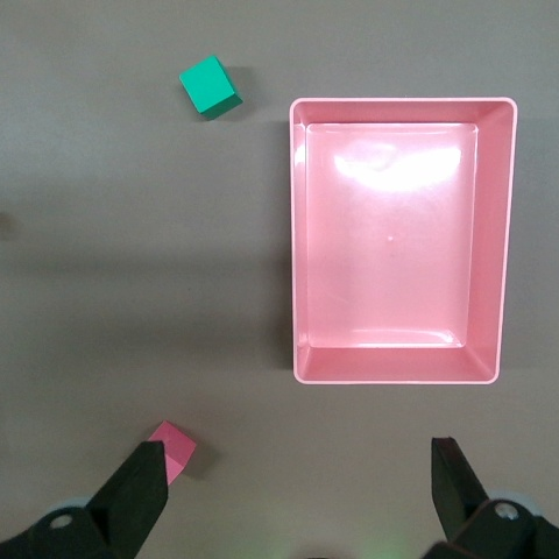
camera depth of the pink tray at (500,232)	51.4 centimeters.
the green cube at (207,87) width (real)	5.2 centimeters.
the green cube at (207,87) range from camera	51.9 centimeters.
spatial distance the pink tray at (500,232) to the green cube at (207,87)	37.6 centimeters.
